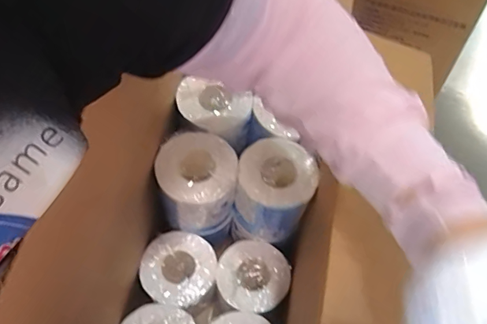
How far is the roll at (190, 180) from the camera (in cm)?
54.6
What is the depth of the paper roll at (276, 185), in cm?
55.3
